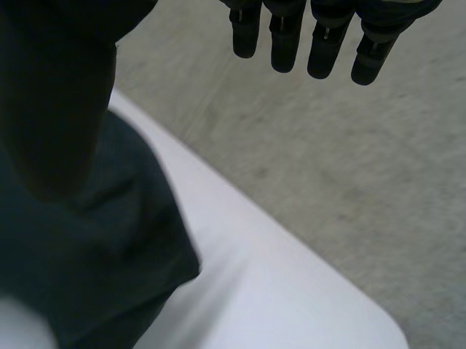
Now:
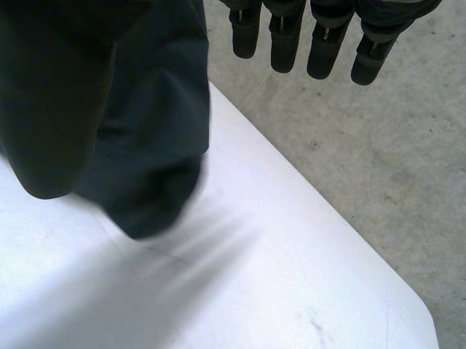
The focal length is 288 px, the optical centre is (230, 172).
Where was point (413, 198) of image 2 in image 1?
[366, 214]
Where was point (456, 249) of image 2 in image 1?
[414, 260]
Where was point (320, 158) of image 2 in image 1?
[270, 185]
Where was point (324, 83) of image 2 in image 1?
[265, 108]
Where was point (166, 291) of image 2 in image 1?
out of view
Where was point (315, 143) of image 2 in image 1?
[263, 169]
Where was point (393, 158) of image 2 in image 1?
[341, 176]
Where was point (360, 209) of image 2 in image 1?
[317, 232]
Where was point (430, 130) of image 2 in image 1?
[372, 145]
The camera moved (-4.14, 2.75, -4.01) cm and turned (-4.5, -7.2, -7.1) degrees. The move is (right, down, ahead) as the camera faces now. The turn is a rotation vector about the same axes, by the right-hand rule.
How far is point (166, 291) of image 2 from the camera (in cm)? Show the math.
Match in image 1: out of view, so can't triangulate
Depth ≈ 25.9 cm
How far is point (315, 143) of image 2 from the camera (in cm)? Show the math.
Match in image 1: (263, 169)
Lens distortion: small
Without the rotation = (263, 169) rotated by (4.5, 7.2, 7.1) degrees = (302, 153)
Shift in x = 302 - 315 = -13 px
Pixels from centre = 302 - 230 = 72 px
Depth = (focal length × move right - pixels from centre × move ahead) / shift = (288 × (-4.14) - 72 × (-4.01)) / (-13) = (-1192.32 - (-288.72)) / (-13) = -903.6 / (-13) = 69.5 cm
